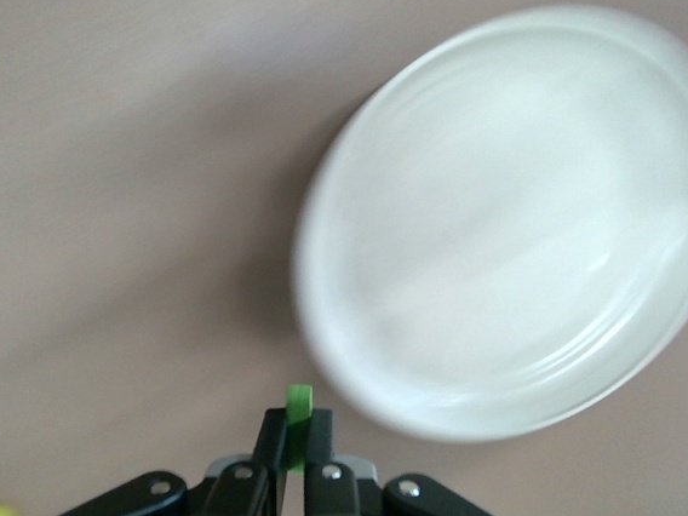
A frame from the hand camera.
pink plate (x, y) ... not in the image
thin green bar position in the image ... (296, 426)
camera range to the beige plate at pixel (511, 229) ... 226 mm
